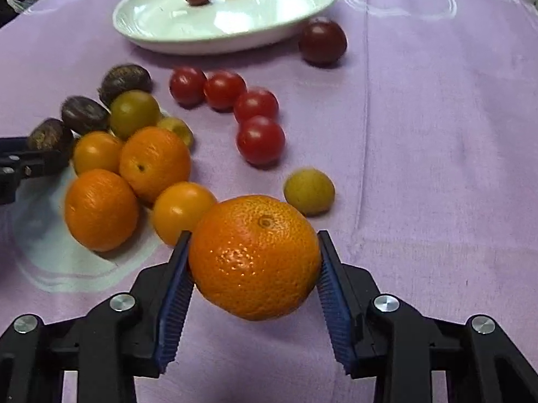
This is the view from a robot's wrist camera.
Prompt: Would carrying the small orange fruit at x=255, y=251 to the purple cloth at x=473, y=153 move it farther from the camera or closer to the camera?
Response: farther

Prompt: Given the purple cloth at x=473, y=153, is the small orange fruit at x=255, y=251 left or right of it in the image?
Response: left

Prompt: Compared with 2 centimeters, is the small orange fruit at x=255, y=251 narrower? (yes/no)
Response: no

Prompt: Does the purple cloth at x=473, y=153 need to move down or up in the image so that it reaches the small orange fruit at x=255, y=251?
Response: down

